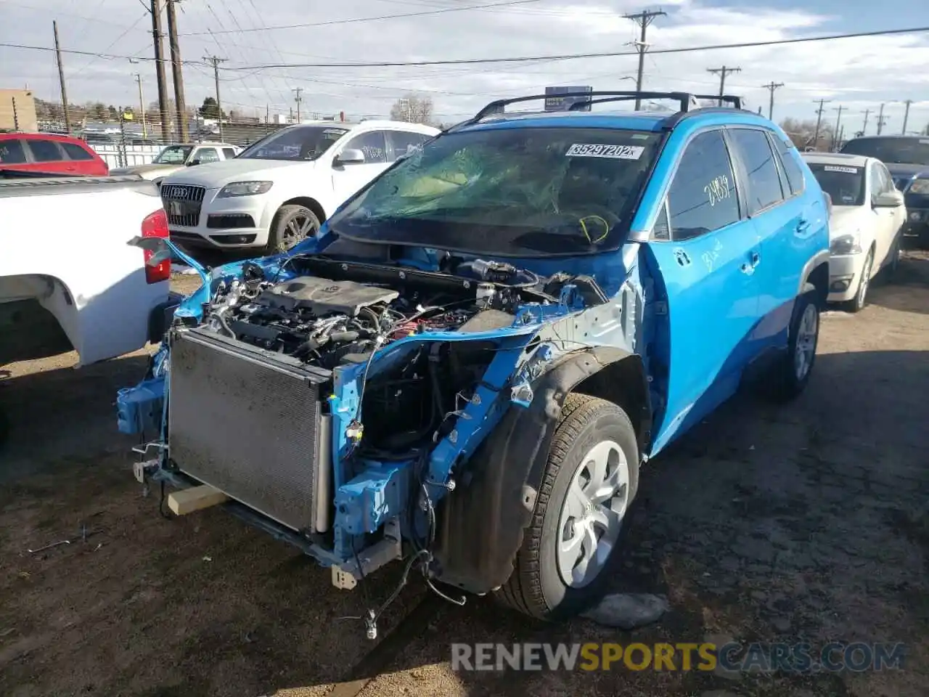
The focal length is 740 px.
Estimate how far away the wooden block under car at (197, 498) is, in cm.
286.7
